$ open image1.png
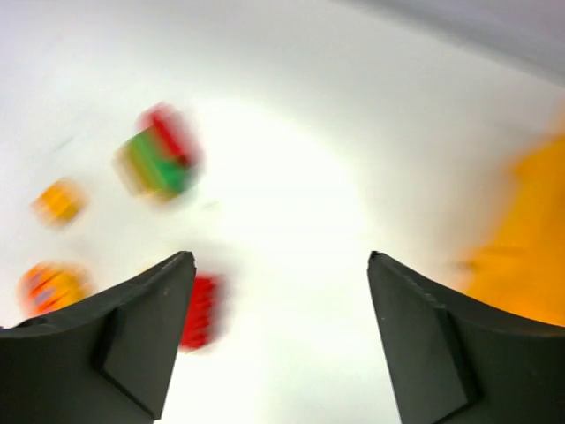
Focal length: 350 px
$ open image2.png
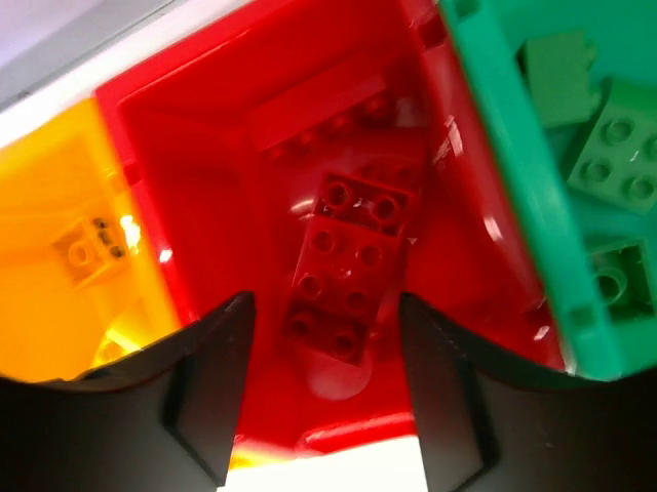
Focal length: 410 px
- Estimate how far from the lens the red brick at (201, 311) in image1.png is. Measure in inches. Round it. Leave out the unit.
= 11
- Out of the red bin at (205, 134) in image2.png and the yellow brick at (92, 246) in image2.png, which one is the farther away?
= yellow brick
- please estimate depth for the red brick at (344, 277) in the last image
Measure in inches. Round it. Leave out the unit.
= 7
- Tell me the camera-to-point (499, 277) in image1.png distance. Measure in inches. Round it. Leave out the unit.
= 11
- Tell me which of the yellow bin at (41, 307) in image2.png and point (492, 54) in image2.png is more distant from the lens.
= yellow bin at (41, 307) in image2.png
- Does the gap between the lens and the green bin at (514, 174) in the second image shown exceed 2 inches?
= yes
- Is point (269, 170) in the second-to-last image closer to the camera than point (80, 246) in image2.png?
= no
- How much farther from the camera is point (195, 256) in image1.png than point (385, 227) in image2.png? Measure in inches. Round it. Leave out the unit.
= 7
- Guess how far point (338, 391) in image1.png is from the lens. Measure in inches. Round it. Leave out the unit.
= 11
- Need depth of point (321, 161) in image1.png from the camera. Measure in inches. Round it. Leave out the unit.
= 13
